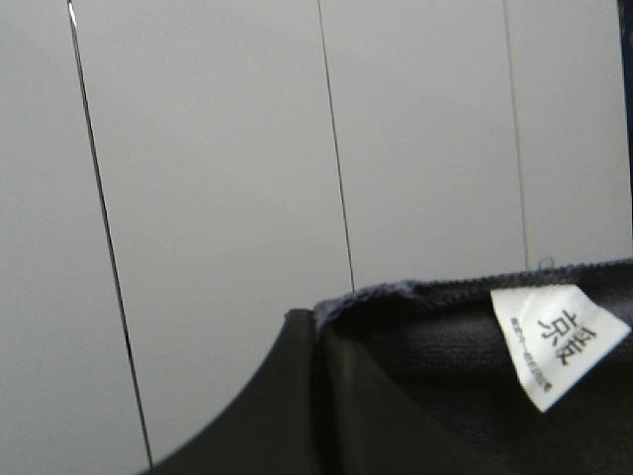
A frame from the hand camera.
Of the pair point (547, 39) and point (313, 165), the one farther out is point (547, 39).
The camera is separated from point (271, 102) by 58.0 centimeters.
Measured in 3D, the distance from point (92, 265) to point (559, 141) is 67.2 centimeters.
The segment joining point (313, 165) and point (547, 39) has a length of 42.2 centimeters.
